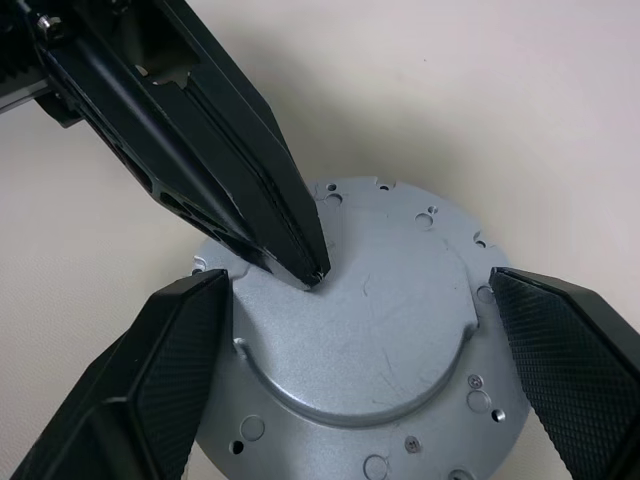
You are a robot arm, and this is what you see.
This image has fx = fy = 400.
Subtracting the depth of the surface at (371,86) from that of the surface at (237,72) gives -3.8 inches.
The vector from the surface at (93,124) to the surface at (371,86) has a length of 5.2 inches.
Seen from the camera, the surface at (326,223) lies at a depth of 4.1 inches.
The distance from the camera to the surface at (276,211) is 3.5 inches.
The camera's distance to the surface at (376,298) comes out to 3.7 inches.
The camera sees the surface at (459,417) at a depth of 3.3 inches.
